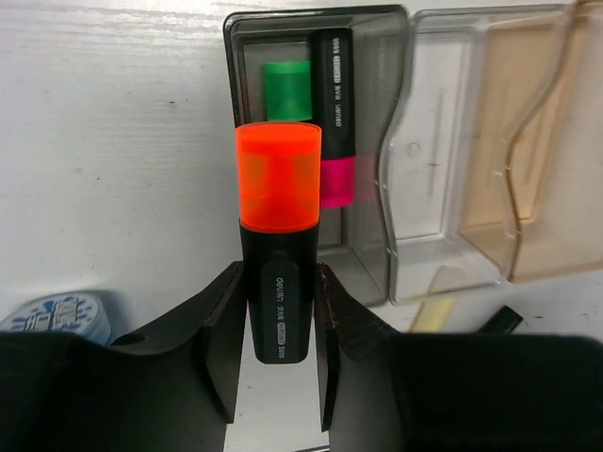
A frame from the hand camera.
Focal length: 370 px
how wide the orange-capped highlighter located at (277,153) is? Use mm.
~26 mm
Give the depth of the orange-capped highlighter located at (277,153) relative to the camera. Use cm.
~10.8 cm
